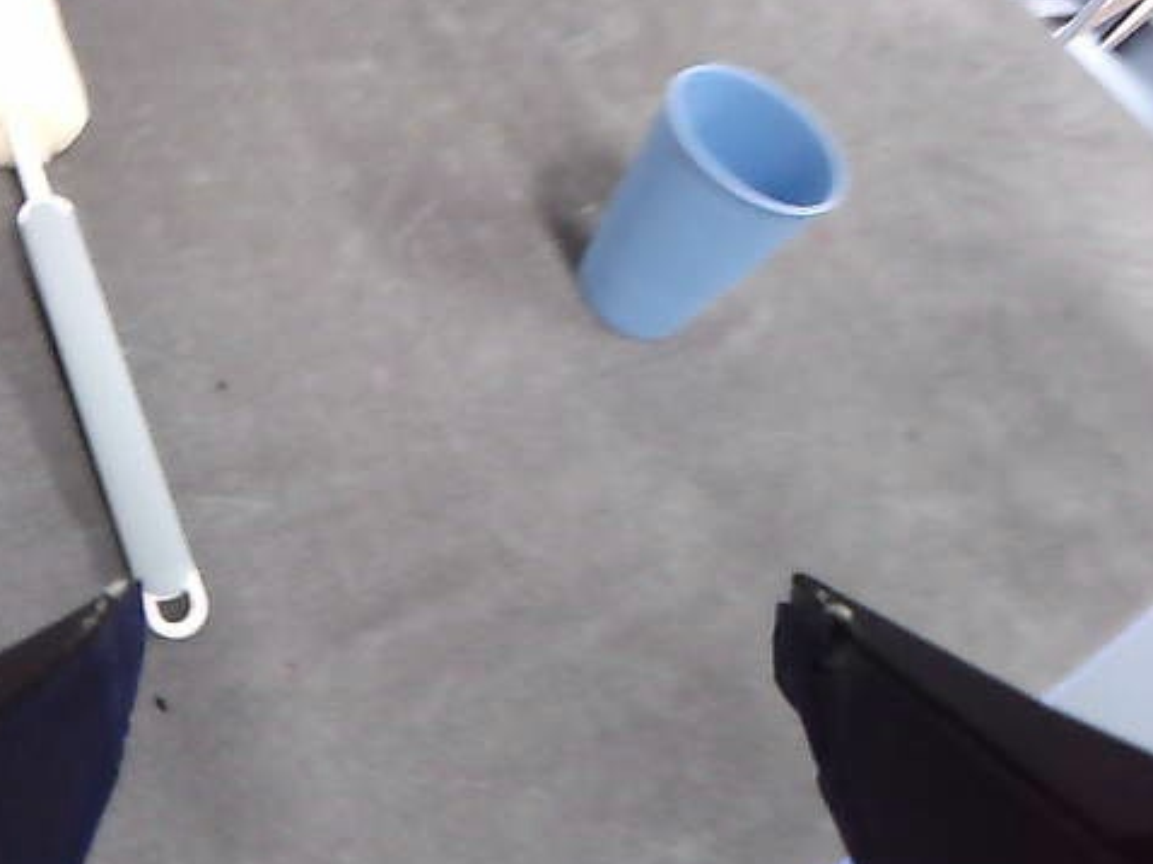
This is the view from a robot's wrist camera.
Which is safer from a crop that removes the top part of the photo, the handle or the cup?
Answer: the handle
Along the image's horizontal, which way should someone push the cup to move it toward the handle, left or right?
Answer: left
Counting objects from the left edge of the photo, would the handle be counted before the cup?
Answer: yes
